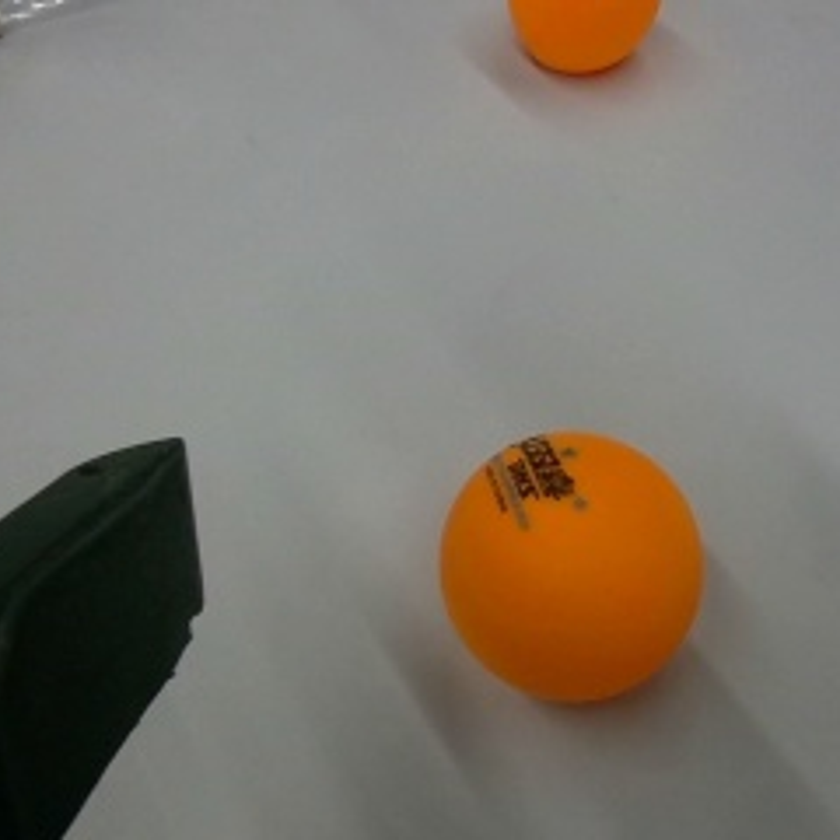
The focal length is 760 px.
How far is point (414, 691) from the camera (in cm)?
12.5
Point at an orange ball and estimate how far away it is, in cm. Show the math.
Position in the image: (572, 544)
Edges: (476, 471), (664, 659)
Size in the image = √((664 - 476)² + (659 - 471)²) = 266 px
Physical size ≈ 3.7 cm
Depth = focal length × physical size / size in the image = 760 × 3.7 / 266 = 10.6 cm
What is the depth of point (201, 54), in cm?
20.7
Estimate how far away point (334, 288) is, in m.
0.17
